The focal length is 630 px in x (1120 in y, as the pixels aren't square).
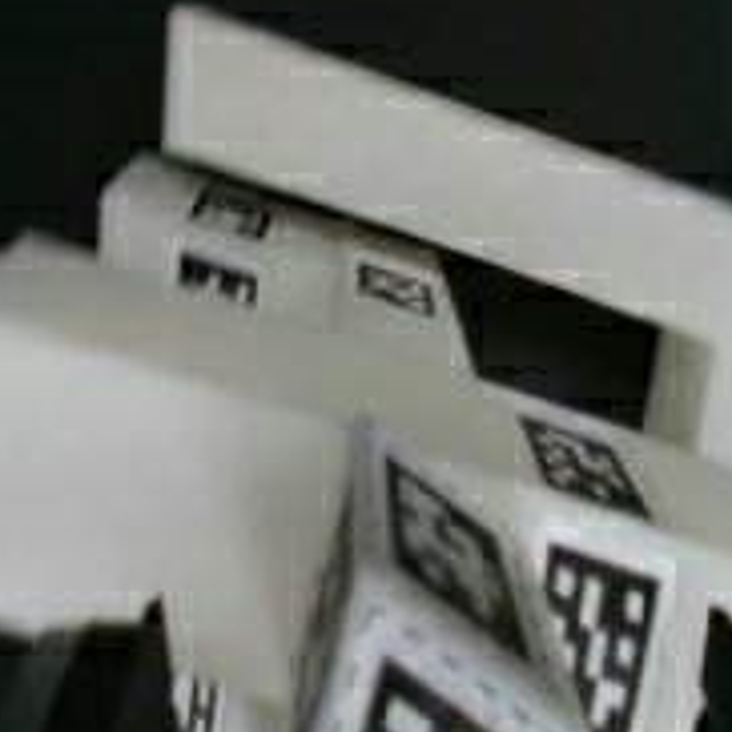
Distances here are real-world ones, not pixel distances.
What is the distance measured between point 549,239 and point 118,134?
126 millimetres

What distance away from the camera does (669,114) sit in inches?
7.49

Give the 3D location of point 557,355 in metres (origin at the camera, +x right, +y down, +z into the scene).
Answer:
(0.062, -0.002, 0.203)

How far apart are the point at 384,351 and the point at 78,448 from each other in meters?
0.06

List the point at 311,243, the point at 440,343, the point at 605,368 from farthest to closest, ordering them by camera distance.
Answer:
1. the point at 605,368
2. the point at 311,243
3. the point at 440,343

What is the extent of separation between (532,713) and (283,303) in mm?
107

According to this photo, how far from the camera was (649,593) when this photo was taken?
0.11 m

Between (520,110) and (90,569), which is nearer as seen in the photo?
(90,569)

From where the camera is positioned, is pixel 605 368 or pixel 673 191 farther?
pixel 605 368

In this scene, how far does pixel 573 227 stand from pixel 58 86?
0.15 meters

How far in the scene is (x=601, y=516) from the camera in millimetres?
111

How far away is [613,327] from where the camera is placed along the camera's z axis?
0.20 meters

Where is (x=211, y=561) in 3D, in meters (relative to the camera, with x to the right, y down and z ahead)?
(-0.027, 0.019, 0.113)

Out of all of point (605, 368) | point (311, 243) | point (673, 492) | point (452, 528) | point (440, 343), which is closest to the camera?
point (452, 528)

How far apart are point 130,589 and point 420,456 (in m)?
0.05

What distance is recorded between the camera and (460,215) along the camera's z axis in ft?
0.55

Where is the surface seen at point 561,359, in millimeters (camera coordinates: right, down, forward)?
(63, -1, 204)

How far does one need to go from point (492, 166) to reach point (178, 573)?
9.6cm

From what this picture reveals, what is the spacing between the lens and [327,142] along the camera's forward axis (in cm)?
16.3

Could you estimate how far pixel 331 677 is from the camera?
0.08 m

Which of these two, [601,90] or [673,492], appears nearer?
[673,492]

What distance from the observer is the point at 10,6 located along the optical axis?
0.605 feet

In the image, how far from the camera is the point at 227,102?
162mm
